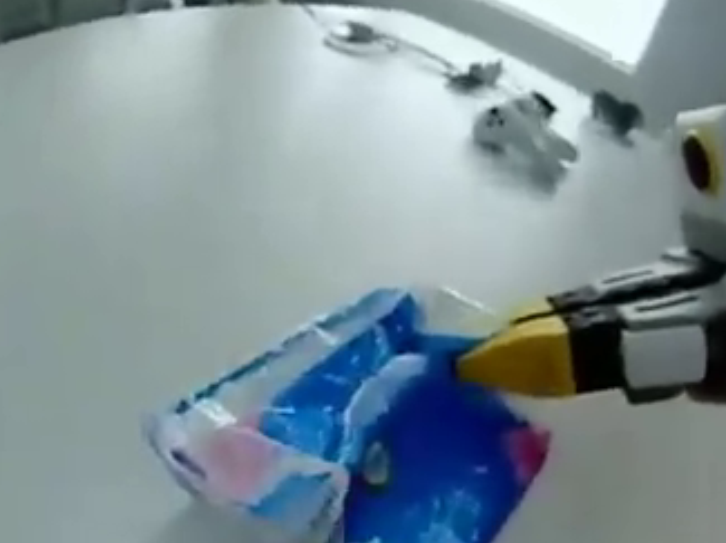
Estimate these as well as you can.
Input: How far away from the viewer does the spot at (423, 119) sit, in mm? Just the number.
Output: 578
Input: how far is the spot at (631, 372) from the spot at (546, 175) in real life
[mm] Just the number.
Output: 461
Input: which of the spot at (631, 372) and the spot at (56, 56) does the camera see from farther away
Output: spot at (56, 56)
